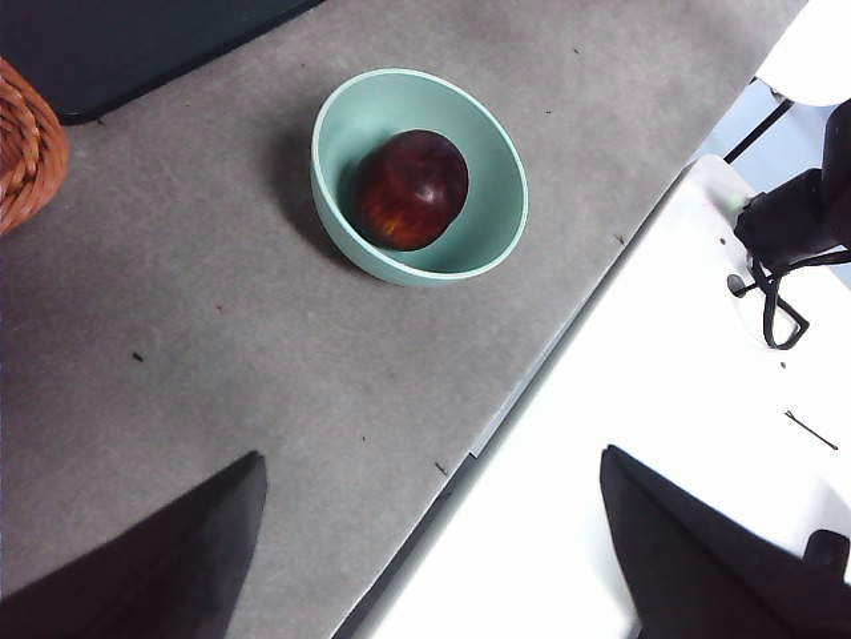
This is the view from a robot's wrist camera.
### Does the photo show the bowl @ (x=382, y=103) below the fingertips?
No.

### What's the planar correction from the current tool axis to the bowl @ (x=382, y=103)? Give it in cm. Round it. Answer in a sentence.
The gripper should go 3 centimetres to the left and 7 centimetres up.

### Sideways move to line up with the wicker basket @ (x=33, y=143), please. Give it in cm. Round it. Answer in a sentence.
The sideways correction needed to align the end effector with the wicker basket @ (x=33, y=143) is 15 centimetres to the left.

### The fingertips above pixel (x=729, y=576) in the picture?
Yes.

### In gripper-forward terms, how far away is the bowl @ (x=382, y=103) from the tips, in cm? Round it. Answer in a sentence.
In the pointing direction, the distance still to close between the jaws and the bowl @ (x=382, y=103) is 25 centimetres.

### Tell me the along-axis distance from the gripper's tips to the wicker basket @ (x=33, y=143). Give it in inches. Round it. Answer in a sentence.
Counting only the direction the gripper points, the wicker basket @ (x=33, y=143) is ahead of the jaw tips by 5 inches.

